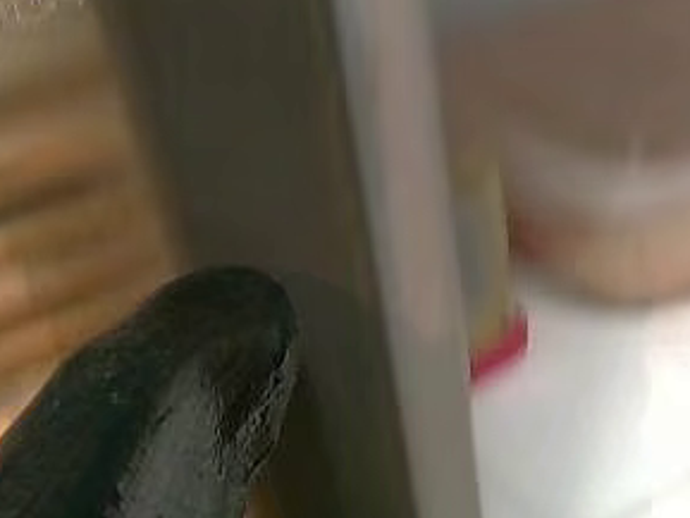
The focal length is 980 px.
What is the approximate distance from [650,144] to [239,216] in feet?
0.625

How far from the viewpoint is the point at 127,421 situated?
7.2 centimetres

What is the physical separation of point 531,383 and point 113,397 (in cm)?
21.9

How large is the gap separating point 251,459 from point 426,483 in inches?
1.38

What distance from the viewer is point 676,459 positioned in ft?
0.834

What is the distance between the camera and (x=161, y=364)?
79 millimetres

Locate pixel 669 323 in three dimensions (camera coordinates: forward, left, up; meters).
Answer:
(0.295, -0.102, -0.021)

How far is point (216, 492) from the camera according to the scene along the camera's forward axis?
0.269ft

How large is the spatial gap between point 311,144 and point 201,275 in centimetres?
1.8

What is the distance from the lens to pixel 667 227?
279 mm

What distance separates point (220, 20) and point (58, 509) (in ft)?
0.181

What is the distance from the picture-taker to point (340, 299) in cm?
11.1

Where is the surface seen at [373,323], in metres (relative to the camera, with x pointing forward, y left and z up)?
(0.109, -0.003, -0.007)

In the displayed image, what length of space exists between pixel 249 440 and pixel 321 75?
0.035m

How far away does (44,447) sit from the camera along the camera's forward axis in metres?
0.071

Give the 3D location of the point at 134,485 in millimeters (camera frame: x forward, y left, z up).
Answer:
(69, 14, -15)

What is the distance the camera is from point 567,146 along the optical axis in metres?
0.278

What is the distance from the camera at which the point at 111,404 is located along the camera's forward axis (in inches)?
2.90
